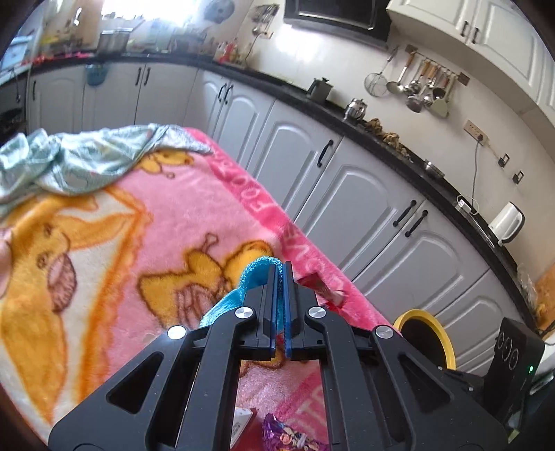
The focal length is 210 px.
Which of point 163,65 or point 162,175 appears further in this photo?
point 163,65

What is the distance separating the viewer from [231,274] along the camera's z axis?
0.28 meters

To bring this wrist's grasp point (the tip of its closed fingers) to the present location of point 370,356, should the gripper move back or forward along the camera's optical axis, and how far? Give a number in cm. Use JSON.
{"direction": "back", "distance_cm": 6.7}

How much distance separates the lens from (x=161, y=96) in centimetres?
117.4

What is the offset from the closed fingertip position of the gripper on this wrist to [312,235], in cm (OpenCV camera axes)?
(16.4, 3.2, 86.6)

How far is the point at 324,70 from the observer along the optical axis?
122.7 cm

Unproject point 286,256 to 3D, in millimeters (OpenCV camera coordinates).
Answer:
(15, 60, 350)

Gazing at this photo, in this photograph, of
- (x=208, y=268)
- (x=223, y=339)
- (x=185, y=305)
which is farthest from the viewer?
(x=208, y=268)

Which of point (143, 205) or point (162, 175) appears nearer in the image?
point (143, 205)

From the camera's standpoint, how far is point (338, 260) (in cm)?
93.7

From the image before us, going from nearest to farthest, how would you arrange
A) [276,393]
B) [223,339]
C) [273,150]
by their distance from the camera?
1. [223,339]
2. [276,393]
3. [273,150]

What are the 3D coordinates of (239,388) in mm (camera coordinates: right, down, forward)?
(-39, 174, 170)

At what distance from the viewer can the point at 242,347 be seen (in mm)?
67

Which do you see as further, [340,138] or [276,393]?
[340,138]

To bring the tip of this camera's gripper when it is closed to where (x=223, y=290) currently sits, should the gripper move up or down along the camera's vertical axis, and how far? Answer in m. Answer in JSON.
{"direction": "down", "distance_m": 0.054}

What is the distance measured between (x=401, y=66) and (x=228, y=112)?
113.4 centimetres

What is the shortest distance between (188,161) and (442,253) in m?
0.87

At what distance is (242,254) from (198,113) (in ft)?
4.65

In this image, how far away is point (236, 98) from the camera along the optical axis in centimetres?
107.9

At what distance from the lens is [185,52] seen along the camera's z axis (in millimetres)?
1316

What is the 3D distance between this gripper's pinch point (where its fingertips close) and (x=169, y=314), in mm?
156

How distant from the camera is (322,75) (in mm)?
1249

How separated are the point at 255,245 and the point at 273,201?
0.13 m

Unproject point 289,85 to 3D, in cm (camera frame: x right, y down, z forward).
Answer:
(8.3, -96.5, 131.1)

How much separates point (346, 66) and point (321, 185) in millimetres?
967

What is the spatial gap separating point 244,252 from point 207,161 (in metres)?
0.26

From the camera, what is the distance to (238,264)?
29.6 centimetres
